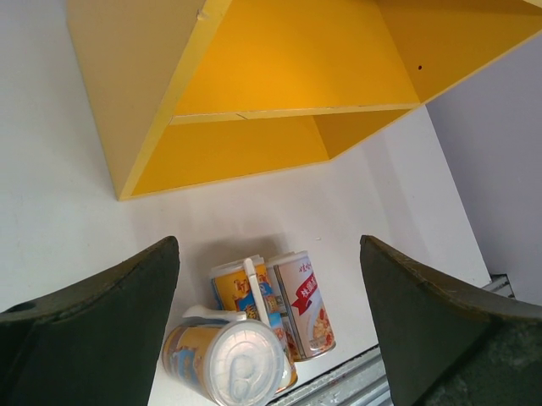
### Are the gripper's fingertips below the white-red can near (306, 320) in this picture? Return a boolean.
false

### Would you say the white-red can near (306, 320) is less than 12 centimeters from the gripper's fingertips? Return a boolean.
false

